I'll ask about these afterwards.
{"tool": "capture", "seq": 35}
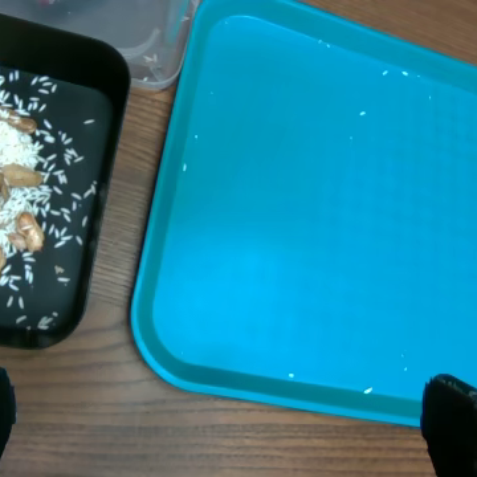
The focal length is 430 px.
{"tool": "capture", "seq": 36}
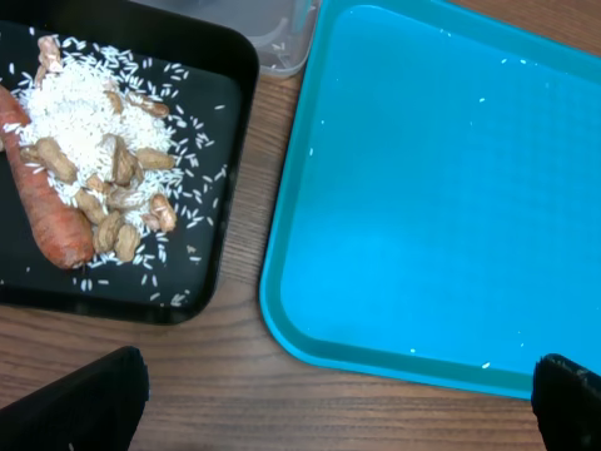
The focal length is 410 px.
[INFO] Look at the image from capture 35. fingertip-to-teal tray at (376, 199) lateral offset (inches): right by 4.9
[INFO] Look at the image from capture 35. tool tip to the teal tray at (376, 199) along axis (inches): 9.7
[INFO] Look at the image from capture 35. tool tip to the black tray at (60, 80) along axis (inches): 9.4
